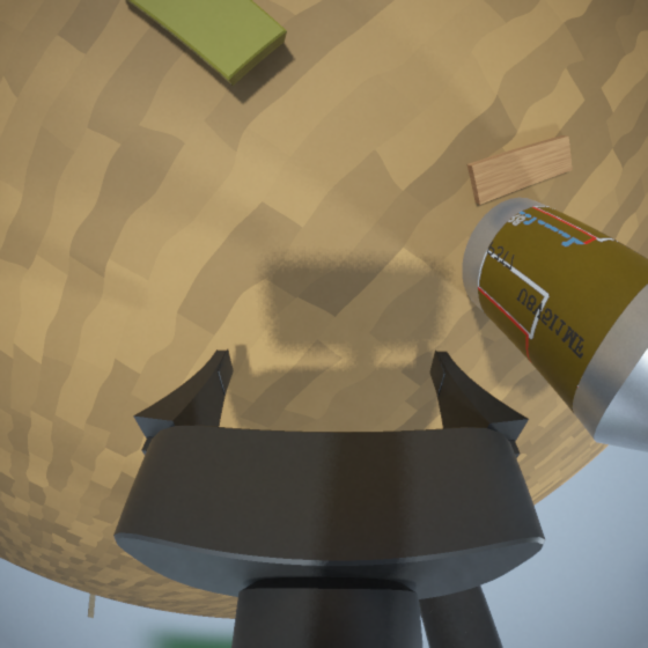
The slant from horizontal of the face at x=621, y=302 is 89 deg.
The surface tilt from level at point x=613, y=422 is 54 deg.
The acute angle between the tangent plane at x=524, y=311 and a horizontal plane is 90 deg.
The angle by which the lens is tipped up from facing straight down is 35 deg.
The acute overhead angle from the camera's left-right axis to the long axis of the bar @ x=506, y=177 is 23 deg.
